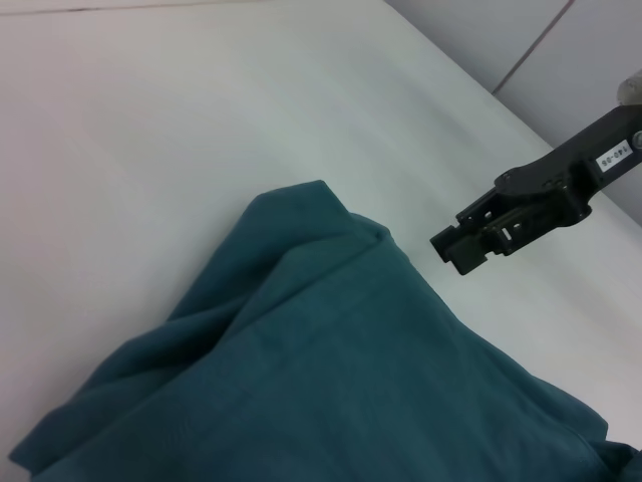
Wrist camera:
If I'm looking through this camera, how far away is the surface at [50, 141]?
1: 14.7 cm
2: 34.3 cm
3: 52.3 cm
4: 22.4 cm
Answer: 2
If I'm looking through this camera, how far away is the surface at [146, 140]?
1: 21.8 cm
2: 38.3 cm
Answer: 2
If I'm looking through this camera, how far away is the surface at [526, 383]?
1: 75.2 cm
2: 155.3 cm
3: 36.4 cm
4: 320.8 cm
Answer: 3
